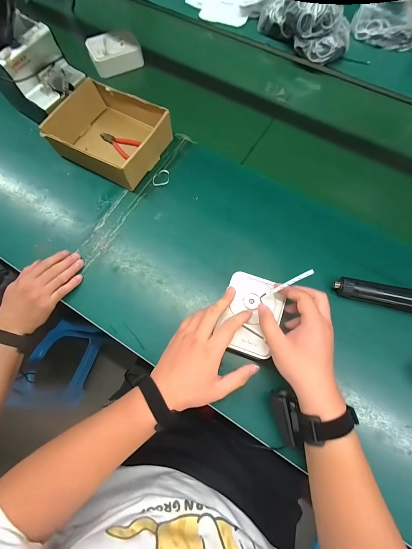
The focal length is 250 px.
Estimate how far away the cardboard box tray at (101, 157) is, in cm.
54.1
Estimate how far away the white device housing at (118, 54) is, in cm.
65.9
